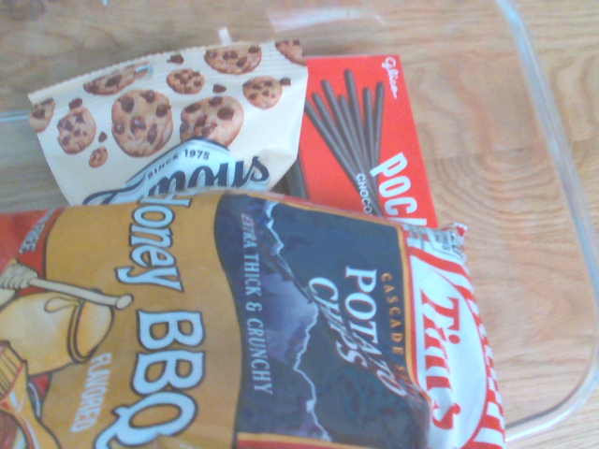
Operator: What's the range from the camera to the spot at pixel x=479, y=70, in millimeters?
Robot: Looks like 337 mm.
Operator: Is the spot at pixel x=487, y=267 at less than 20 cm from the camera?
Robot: nope
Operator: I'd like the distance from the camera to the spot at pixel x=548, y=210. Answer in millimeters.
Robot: That's 328 mm.
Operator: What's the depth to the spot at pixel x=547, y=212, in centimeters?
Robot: Estimated at 32.8 cm.
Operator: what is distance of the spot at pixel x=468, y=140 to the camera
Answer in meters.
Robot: I'd say 0.324 m.
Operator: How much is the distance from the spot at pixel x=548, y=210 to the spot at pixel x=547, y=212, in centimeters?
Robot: Just about 0.2 cm.
